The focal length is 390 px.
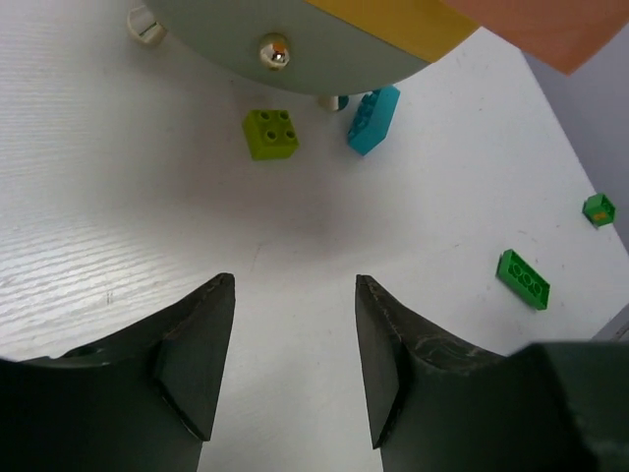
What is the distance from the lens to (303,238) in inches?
11.39

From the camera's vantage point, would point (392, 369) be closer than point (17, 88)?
Yes

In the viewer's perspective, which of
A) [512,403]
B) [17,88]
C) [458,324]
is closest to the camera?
[512,403]

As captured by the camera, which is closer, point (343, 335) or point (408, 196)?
point (343, 335)

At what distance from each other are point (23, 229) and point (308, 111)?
0.226m

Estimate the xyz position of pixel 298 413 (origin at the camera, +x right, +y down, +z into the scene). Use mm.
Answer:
(-6, 111, 245)

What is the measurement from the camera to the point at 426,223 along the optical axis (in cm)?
36.1

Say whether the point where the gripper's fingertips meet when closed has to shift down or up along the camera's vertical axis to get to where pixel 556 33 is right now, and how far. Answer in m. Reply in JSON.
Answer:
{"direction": "up", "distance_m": 0.105}

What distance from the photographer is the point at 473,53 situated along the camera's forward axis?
1.699 ft

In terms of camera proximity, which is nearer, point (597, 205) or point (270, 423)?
point (270, 423)

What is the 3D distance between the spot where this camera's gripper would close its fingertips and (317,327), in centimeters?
13.1

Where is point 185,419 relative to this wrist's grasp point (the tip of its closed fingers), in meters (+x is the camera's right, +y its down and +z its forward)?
(-0.024, 0.026, -0.058)

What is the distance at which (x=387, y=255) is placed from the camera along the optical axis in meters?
0.325

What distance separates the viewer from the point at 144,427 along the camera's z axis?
71mm

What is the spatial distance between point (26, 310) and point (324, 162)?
228 mm

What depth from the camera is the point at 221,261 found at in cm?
25.3

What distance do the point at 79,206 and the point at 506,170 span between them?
44.7 cm

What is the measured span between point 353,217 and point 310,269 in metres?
0.065

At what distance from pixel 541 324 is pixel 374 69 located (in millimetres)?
310

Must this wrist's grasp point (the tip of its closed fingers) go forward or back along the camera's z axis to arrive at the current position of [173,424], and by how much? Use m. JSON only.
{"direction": "back", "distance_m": 0.066}

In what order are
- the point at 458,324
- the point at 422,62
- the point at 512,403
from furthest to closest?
the point at 458,324, the point at 422,62, the point at 512,403

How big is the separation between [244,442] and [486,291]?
26.5 cm

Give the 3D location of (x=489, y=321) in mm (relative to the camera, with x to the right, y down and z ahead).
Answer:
(172, 76, 360)

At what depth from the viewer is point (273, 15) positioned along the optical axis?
0.235m

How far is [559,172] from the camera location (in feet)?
1.726

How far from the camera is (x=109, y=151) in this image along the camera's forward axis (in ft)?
0.787

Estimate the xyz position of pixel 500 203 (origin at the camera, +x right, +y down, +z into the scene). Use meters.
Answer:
(0.218, -0.041, 0.432)
